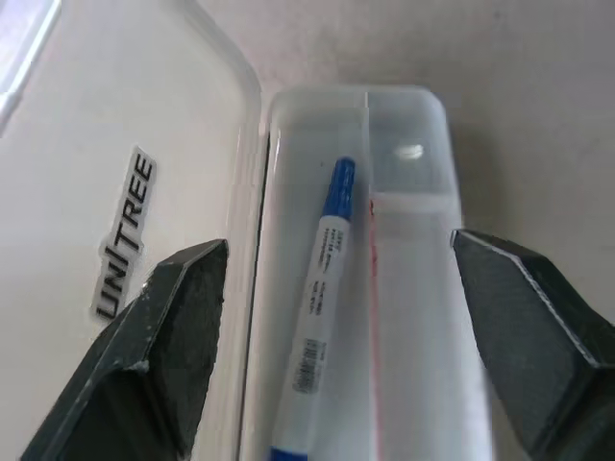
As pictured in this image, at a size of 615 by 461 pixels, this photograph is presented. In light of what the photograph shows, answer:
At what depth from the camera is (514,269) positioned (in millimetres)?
74

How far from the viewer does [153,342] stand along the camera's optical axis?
6.0 cm

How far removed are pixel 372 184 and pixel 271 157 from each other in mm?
50

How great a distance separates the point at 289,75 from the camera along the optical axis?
0.217 m

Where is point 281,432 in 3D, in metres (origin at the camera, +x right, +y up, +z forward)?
(-0.009, -0.069, 0.130)

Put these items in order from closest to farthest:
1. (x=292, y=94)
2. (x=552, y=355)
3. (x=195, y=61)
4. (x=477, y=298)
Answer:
1. (x=552, y=355)
2. (x=477, y=298)
3. (x=195, y=61)
4. (x=292, y=94)

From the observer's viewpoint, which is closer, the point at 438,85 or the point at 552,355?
the point at 552,355

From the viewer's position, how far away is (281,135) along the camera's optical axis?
0.621ft

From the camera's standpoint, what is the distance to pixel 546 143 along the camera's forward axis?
0.625 feet

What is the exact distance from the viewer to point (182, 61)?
0.146 meters

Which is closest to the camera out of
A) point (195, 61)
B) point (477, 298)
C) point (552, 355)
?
point (552, 355)

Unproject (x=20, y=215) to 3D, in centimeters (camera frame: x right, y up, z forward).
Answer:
(-7.0, 0.4, 9.0)

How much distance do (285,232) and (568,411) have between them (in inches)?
4.92

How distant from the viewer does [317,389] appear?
13.5cm

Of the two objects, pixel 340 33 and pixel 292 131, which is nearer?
pixel 292 131

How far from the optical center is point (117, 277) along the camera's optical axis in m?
0.109

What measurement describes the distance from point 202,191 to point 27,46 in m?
0.067

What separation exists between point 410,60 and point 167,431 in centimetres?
22.2

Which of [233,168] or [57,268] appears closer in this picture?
[57,268]

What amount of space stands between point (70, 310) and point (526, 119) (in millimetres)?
218

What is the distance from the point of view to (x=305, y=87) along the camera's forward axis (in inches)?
8.20

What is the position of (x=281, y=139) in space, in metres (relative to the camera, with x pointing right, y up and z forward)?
(-0.014, 0.046, 0.189)

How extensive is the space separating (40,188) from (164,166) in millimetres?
41
